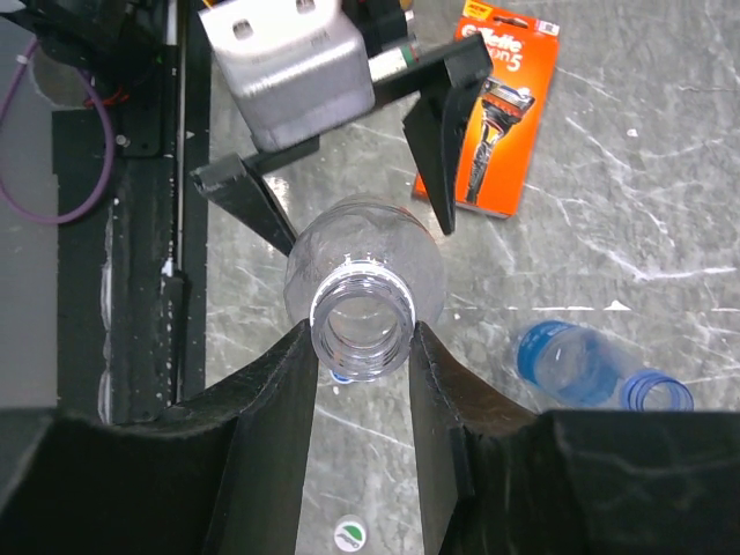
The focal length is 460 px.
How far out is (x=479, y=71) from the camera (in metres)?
0.191

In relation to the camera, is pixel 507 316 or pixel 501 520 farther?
pixel 507 316

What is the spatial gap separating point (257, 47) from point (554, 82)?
41.4 cm

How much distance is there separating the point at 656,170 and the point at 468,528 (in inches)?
19.60

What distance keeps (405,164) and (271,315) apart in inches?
8.03

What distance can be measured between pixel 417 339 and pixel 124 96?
470 mm

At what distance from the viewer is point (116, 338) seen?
1.508ft

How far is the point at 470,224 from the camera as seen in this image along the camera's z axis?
459 mm

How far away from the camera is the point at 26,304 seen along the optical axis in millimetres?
463

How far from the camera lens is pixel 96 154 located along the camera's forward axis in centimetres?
46.0

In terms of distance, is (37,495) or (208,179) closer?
(37,495)

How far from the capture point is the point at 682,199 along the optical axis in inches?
17.96

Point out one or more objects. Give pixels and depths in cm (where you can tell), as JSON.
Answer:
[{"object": "orange razor pack", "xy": [493, 116], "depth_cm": 43.8}, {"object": "large clear bottle", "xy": [365, 268]}]

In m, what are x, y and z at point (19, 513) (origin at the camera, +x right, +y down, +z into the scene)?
(-0.026, 0.017, 0.032)

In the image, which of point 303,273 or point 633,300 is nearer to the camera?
point 303,273

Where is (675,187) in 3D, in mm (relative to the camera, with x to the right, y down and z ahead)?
(301, -88, 456)

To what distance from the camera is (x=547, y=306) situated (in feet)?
1.498

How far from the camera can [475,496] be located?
0.186ft
